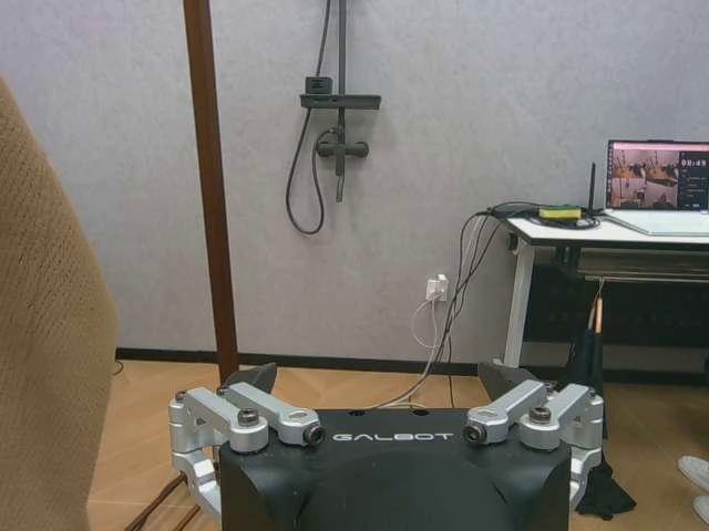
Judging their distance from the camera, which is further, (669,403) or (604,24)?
(669,403)

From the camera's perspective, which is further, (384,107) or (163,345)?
(163,345)

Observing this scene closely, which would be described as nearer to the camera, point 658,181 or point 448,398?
point 658,181

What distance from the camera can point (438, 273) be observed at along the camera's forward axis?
69.05 inches

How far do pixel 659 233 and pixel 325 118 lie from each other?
113.0 centimetres

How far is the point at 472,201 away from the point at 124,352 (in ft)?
5.34

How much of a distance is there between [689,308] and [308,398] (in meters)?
1.42

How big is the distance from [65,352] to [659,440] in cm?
179.0

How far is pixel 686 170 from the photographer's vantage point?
1411mm

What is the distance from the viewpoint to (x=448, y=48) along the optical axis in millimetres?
1513

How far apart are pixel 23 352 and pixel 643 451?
1718mm

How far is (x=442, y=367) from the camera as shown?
1876 mm

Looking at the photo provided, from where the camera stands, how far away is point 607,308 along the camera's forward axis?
154.4cm

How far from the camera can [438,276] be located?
175.6 cm

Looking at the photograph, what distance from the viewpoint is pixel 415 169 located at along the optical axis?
5.385 ft

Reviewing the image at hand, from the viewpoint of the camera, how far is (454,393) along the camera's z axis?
174.7cm

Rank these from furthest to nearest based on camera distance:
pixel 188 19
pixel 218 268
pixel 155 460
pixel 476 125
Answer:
pixel 476 125 → pixel 155 460 → pixel 218 268 → pixel 188 19

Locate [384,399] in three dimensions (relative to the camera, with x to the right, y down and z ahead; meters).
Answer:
(0.108, 0.503, 1.694)

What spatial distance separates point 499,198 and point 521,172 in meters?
0.12

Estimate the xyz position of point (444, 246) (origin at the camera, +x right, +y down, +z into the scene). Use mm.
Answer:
(345, -96, 1718)

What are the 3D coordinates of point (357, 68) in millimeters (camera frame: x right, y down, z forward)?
(1, -724, 1551)

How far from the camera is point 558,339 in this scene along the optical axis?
5.191ft

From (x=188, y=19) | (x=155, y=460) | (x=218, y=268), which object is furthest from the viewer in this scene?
(x=155, y=460)
